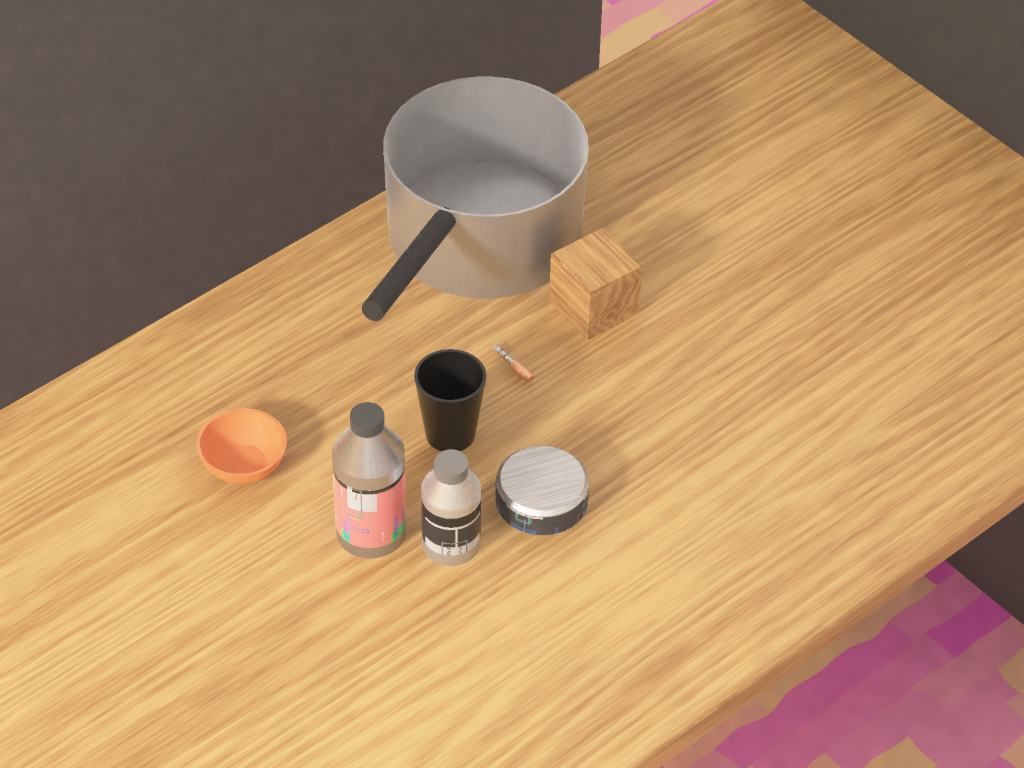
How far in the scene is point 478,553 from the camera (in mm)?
2566

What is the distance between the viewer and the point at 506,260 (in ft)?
9.00

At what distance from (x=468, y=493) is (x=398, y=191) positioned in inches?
14.70

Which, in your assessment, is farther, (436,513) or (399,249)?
(399,249)

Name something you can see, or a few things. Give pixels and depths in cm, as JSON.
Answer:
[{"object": "pot", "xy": [480, 172], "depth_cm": 289.6}, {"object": "block", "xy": [595, 283], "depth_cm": 270.4}]

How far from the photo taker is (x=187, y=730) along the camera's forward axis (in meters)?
2.43

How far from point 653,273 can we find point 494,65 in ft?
2.10

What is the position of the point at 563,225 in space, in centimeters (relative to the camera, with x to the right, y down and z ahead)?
(5.0, -15.4, 275.5)

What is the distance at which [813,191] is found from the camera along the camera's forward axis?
2.89 meters

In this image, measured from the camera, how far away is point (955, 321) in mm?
2770

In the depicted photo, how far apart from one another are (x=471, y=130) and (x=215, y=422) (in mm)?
447

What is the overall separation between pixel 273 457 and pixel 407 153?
0.39 m

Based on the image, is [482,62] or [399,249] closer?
[399,249]

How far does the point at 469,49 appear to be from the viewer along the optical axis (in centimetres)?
331.5

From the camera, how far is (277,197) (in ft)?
10.61

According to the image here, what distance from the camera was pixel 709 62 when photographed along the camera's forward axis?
302.2cm

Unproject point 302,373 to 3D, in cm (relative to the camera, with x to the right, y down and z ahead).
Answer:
(-20.0, -1.0, 271.1)
